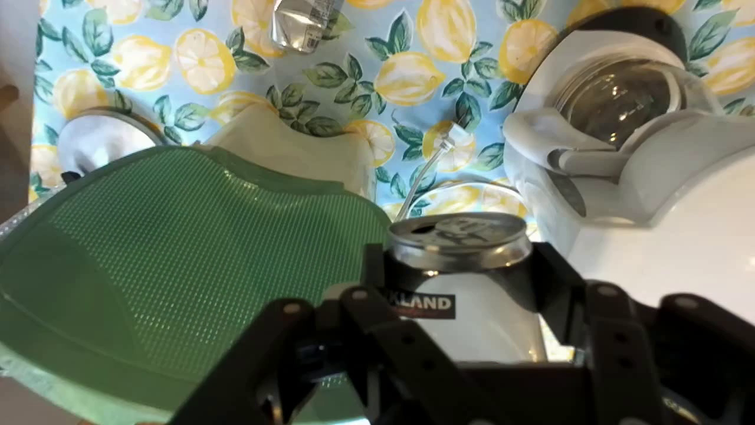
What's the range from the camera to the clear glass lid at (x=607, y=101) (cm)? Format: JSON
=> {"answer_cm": 49.5}
